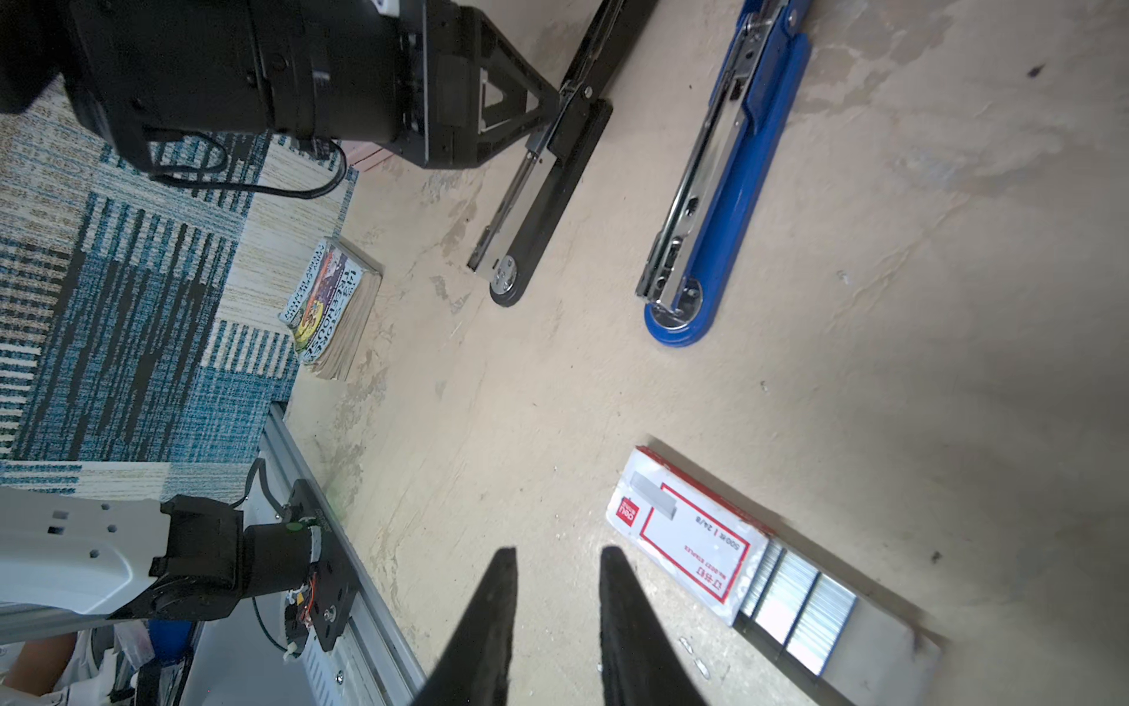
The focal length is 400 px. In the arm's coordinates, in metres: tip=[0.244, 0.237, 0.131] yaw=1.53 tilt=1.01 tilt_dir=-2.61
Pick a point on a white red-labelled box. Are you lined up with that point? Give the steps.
White red-labelled box: pixel (700, 538)
Going straight down, the gripper lands at: (713, 536)
Gap right in the picture ≈ -0.006 m
Gap up in the picture ≈ 0.000 m
Picture right, in the arm's axes = (cos(yaw), sin(yaw)) = (cos(1.53), sin(1.53)) = (0.041, 0.999)
Picture up, in the arm's axes = (-sin(yaw), cos(yaw)) = (-0.999, 0.041)
Move = gap right * picture right + gap up * picture up = -0.006 * (0.041, 0.999) + 0.000 * (-0.999, 0.041) = (0.000, -0.006) m
Goal = tip + move = (0.244, 0.237) + (0.000, -0.006) = (0.244, 0.231) m
Distance to move = sqrt(0.000^2 + (-0.006)^2) = 0.006 m
Lined up (within 0.02 m)? 0.006 < 0.02, so yes
